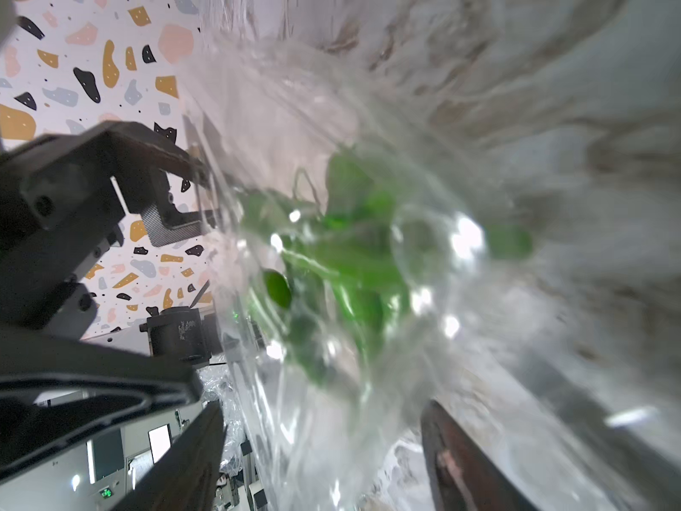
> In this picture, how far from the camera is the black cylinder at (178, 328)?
16.6 inches.
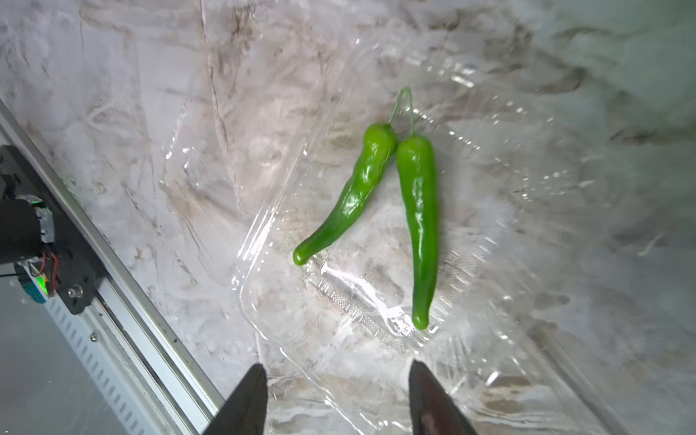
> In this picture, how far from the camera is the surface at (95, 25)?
10.2 inches.
